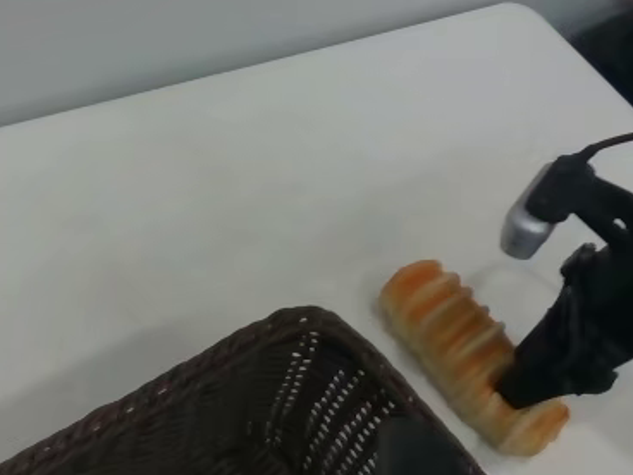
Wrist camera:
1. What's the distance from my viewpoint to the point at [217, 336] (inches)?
About 27.2 inches
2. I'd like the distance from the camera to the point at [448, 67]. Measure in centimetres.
About 96.4 centimetres
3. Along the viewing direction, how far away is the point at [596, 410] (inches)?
About 29.7 inches
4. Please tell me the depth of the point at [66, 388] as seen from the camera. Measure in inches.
About 24.7 inches
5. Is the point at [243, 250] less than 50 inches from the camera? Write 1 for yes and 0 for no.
1
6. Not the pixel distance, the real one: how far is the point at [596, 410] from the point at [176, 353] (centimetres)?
About 30.0 centimetres
